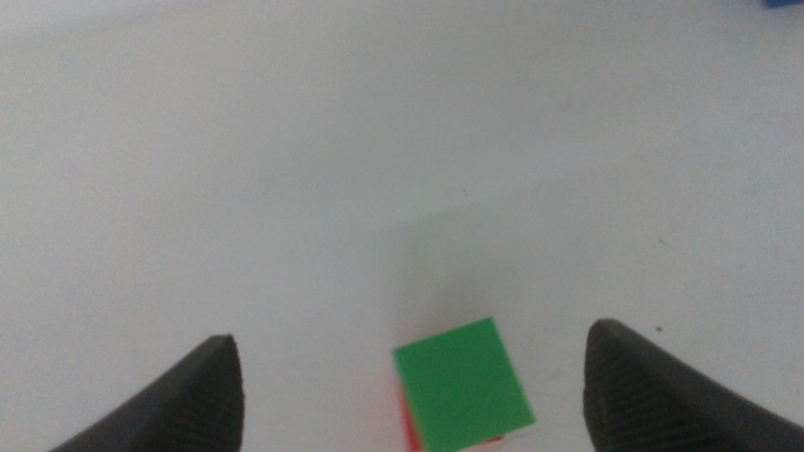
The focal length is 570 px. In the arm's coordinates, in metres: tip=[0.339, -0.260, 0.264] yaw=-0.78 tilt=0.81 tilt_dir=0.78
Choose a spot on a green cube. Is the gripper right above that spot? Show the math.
Green cube: pixel (464, 384)
Going straight down, the gripper lands at: (419, 424)
Error right in the picture ≈ 0.019 m
Error up in the picture ≈ 0.015 m
Picture right, in the arm's axes = (cos(yaw), sin(yaw)) = (cos(-0.78), sin(-0.78)) = (0.711, -0.703)
Picture up, in the arm's axes = (-sin(yaw), cos(yaw)) = (0.703, 0.711)
Move = error right · picture right + error up · picture up = 0.019 · (0.711, -0.703) + 0.015 · (0.703, 0.711) = (0.024, -0.003) m
Goal = tip + move = (0.339, -0.260) + (0.024, -0.003) = (0.363, -0.263) m
Distance to move = √(0.024² + (-0.003)²) = 0.024 m
Lined up (within 0.02 m)? 0.024 ≥ 0.02, so no
